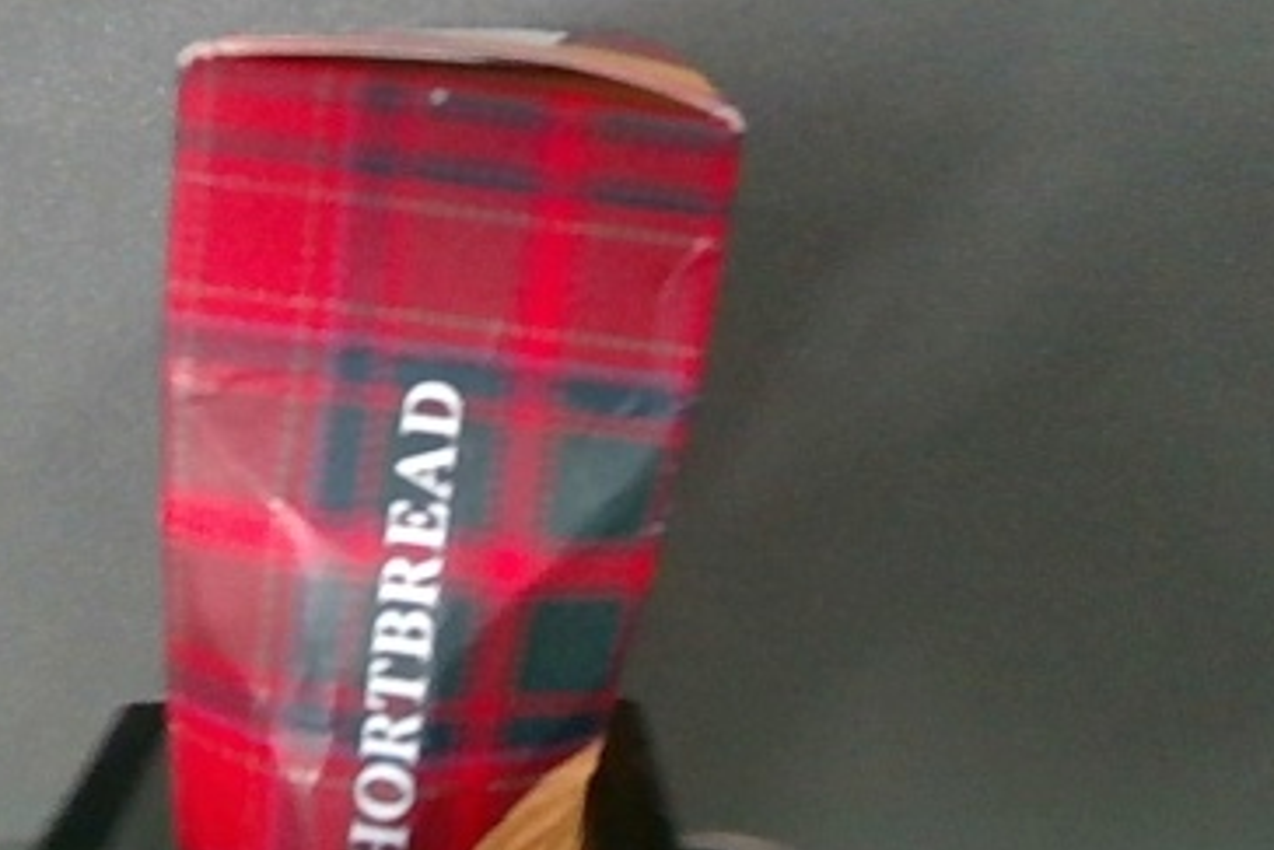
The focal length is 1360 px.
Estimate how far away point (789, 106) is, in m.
0.192
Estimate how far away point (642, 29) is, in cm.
19.0
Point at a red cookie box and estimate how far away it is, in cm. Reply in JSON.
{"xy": [432, 547], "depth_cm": 11.6}
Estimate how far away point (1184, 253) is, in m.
0.193
